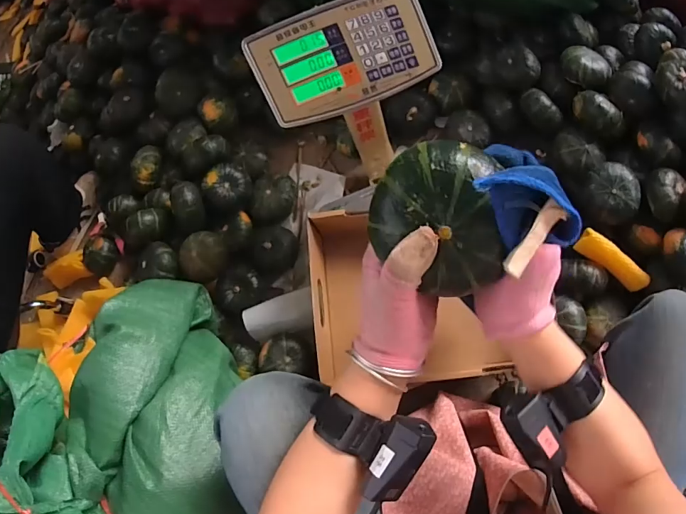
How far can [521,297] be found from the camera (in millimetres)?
279

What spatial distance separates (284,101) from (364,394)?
395 millimetres

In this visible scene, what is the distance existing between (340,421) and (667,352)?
0.342 metres

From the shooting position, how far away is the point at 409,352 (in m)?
0.304

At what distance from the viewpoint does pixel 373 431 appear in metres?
0.306

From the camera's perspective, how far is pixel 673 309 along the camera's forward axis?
1.204 ft

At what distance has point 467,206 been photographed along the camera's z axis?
0.855 ft

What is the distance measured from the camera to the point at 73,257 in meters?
0.878

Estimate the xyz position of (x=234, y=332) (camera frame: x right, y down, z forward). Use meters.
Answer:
(-0.210, 0.143, 0.816)

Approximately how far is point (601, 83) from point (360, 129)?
0.435 meters

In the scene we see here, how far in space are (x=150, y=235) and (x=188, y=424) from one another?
1.324 feet

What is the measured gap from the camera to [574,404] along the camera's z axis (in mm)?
284

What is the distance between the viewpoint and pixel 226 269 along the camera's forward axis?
79.3cm

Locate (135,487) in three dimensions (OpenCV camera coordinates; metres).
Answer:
(-0.267, 0.283, 0.449)

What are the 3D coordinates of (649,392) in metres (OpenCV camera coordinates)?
(0.314, 0.126, 0.347)

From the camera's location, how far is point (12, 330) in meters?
0.722
